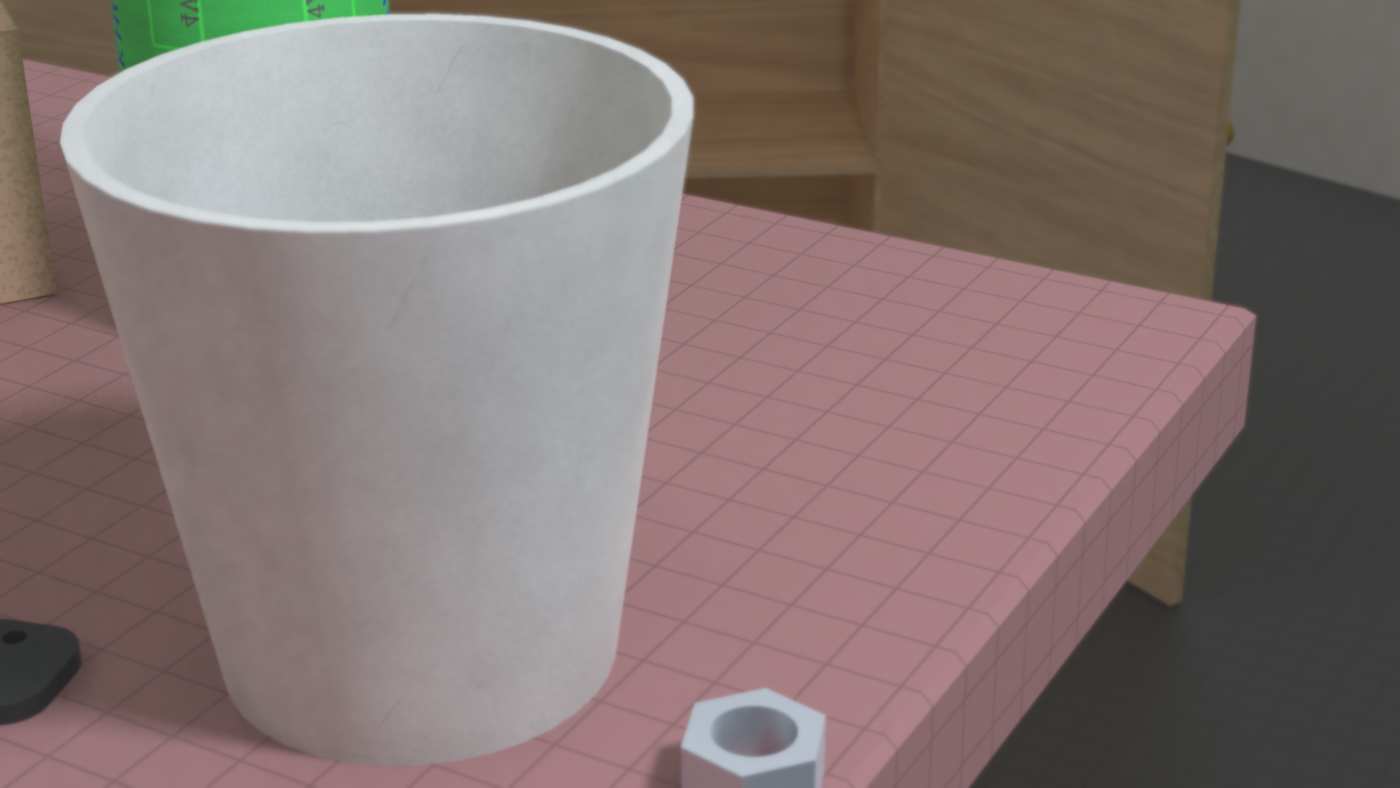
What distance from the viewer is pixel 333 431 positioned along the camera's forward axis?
1.021 feet

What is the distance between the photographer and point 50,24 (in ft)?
6.72

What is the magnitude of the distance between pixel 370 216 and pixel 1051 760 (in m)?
1.52

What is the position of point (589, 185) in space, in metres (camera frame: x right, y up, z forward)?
(-0.014, 0.027, 0.306)

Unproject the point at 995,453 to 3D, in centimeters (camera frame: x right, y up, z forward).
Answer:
(5.4, -1.1, 43.2)

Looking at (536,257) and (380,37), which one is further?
(380,37)

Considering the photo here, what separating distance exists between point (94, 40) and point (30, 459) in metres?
1.69

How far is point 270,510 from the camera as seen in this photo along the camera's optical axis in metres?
0.32

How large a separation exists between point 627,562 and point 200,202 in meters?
0.09

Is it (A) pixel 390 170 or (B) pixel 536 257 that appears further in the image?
(A) pixel 390 170

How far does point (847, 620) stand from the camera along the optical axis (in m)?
0.38

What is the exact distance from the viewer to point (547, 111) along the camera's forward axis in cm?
36.8

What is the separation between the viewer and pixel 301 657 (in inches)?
13.28

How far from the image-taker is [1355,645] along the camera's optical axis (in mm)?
1969

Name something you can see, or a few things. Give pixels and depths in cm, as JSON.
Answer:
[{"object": "nut", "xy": [753, 743], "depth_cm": 34.5}]

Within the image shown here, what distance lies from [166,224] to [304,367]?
0.083 ft

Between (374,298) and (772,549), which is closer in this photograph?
(374,298)

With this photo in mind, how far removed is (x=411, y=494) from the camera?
31.8cm
